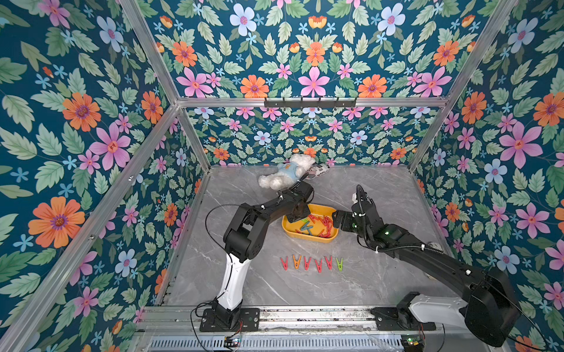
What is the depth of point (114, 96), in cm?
66.2
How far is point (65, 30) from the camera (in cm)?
52.8
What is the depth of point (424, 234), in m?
0.969
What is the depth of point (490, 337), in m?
0.420
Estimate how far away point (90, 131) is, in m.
0.587
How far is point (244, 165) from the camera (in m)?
1.258
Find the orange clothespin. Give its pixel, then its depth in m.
(296, 262), 0.873 m
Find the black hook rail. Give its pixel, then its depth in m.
(283, 104), 0.939 m
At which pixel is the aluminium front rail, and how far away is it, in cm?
(164, 320), 76.5 cm
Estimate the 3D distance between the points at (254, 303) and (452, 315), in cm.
60.9
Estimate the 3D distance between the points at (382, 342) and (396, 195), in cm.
65.0
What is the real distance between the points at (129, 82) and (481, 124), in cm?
125.5
